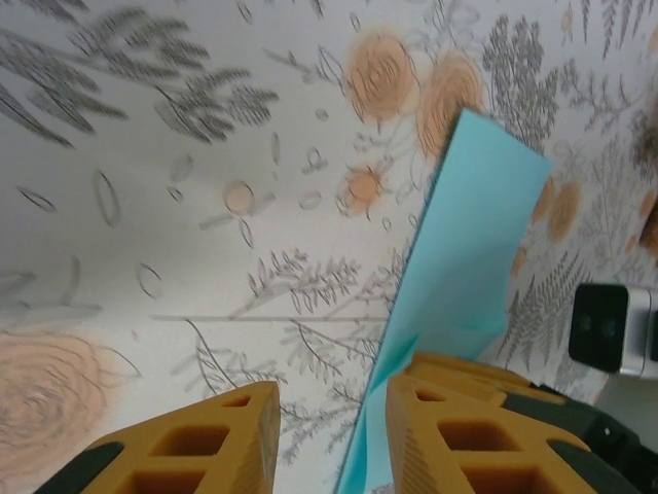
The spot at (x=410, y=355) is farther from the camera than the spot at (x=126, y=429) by 5 inches.
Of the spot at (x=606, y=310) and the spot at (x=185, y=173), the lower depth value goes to the spot at (x=185, y=173).
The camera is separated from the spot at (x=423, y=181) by 7 inches.
